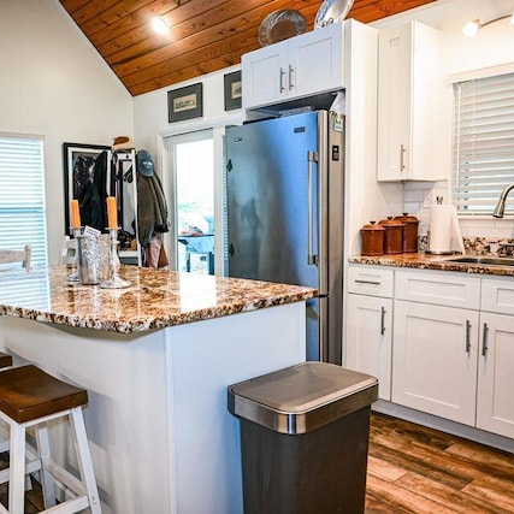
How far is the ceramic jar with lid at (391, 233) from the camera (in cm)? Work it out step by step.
Endpoints: (390, 216), (396, 254)
Actual size ≈ 23.1 cm
Size in the image = √((396 - 390)² + (254 - 216)²) = 38 px
Focal length ≈ 530 px
Depth = focal length × actual size / size in the image = 530 × 23.1 / 38 = 322.2 cm
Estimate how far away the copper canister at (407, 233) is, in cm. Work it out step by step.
Endpoints: (404, 213), (414, 253)
Actual size ≈ 25.9 cm
Size in the image = √((414 - 404)² + (253 - 213)²) = 41 px
Depth = focal length × actual size / size in the image = 530 × 25.9 / 41 = 334.8 cm
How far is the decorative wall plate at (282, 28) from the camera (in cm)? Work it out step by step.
Endpoints: (257, 38), (306, 20)
Actual size ≈ 34.8 cm
Size in the image = √((306 - 257)² + (38 - 20)²) = 52 px
Depth = focal length × actual size / size in the image = 530 × 34.8 / 52 = 354.7 cm
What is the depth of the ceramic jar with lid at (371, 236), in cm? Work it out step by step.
Endpoints: (372, 221), (372, 256)
Actual size ≈ 20.6 cm
Size in the image = 256 - 221 = 35 px
Depth = focal length × actual size / size in the image = 530 × 20.6 / 35 = 311.9 cm
